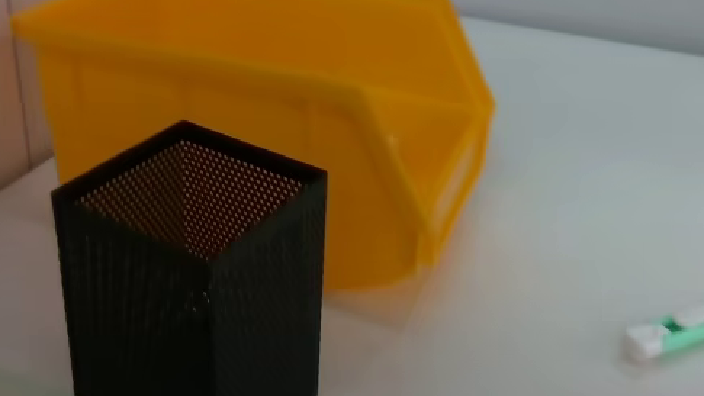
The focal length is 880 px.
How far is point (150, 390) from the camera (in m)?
0.315
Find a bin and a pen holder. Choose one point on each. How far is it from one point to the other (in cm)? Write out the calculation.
Bin: pixel (321, 39), depth ≈ 50.7 cm
Pen holder: pixel (192, 234), depth ≈ 37.5 cm
Gap across the image ≈ 11.3 cm
Depth gap = 50.7 - 37.5 = 13.2 cm
Total distance = sqrt(gap across the image^2 + depth gap^2) = sqrt(11.3^2 + 13.2^2) = 17.4 cm
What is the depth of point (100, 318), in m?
0.315
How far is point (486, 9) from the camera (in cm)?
79.9
